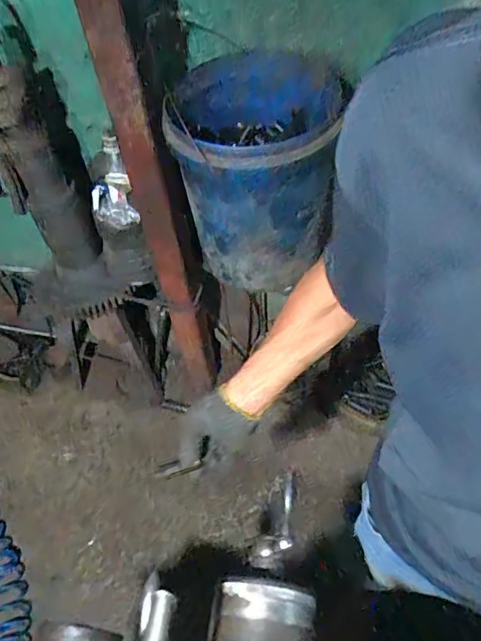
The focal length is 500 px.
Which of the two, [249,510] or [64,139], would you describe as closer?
[64,139]

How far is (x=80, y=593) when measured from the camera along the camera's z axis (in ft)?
4.194

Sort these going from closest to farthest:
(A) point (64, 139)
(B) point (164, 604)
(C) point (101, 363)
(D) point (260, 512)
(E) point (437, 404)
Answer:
(E) point (437, 404), (B) point (164, 604), (A) point (64, 139), (D) point (260, 512), (C) point (101, 363)

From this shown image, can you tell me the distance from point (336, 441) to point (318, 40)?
1.034m

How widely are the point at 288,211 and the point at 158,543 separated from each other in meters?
0.957

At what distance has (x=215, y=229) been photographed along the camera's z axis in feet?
3.154

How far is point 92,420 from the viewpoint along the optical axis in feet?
4.997

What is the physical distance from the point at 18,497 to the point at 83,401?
341mm

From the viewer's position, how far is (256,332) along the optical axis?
1.515 m

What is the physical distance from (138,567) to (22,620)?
0.976 ft

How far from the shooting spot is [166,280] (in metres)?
1.255

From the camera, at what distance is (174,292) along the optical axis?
1274 millimetres

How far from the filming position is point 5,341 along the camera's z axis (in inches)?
63.54

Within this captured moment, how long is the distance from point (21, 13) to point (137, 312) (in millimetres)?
703

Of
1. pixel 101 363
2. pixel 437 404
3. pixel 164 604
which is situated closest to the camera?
pixel 437 404

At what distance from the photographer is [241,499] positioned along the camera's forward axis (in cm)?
139.9

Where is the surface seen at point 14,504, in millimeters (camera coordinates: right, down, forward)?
(-625, 509, 1386)

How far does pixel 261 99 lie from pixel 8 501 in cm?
123.3

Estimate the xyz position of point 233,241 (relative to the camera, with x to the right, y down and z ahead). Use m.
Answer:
(-0.013, -0.151, 0.954)

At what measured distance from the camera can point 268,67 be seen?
36.64 inches

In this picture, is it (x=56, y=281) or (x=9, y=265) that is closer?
(x=56, y=281)

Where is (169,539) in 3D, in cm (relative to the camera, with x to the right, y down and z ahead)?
(-19.2, 58.8, 135.1)

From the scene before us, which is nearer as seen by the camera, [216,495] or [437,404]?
[437,404]
